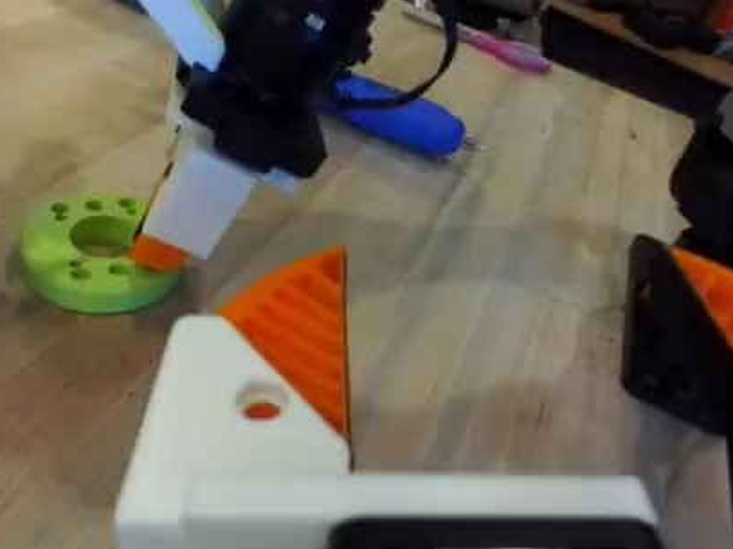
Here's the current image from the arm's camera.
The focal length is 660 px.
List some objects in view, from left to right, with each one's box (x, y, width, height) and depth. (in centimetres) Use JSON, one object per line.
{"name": "green plastic ring", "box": [20, 194, 160, 121], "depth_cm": 36.1}
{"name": "blue screwdriver", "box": [319, 74, 164, 84], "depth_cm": 57.1}
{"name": "pink pen", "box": [403, 11, 148, 63], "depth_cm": 85.6}

